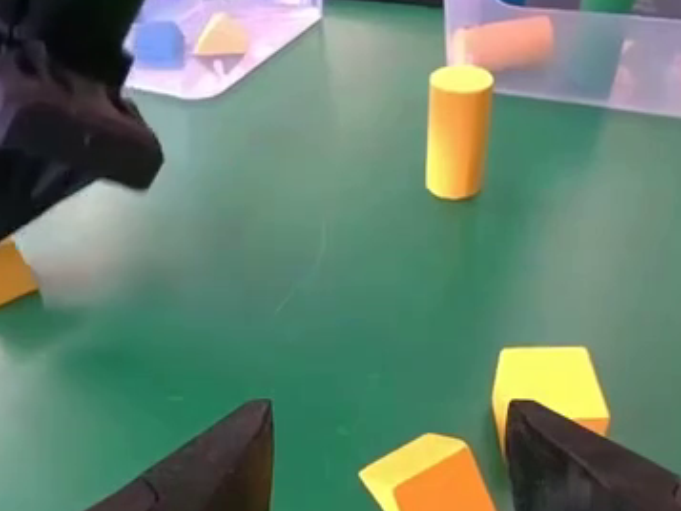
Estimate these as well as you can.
Q1. Suppose a straight sweep across the picture passes the yellow wooden block at (422, 481) and then the yellow wedge block at (546, 374). Does it end on the right or left side?
1. right
2. left
A1. 1

Q2. With depth measured from the camera, does `depth(the yellow cylinder at (460, 82)) < depth(the yellow wooden block at (422, 481))` hold?
1. yes
2. no
A2. 2

Q3. If a scanner read this picture from top to bottom, which of the yellow wooden block at (422, 481) or the yellow wedge block at (546, 374) would get scanned last?
1. the yellow wedge block
2. the yellow wooden block
A3. 2

Q4. Suppose wrapping paper unrolled sideways across the frame reached the yellow wedge block at (546, 374) first and the yellow wooden block at (422, 481) second. Which edge, right or left, did it start at?
1. left
2. right
A4. 2

Q5. Sorting the yellow cylinder at (460, 82) and the yellow wooden block at (422, 481) by pixel row counted from the top, largest first, which ends up first in the list: the yellow wooden block at (422, 481) or the yellow cylinder at (460, 82)?
1. the yellow cylinder
2. the yellow wooden block
A5. 2

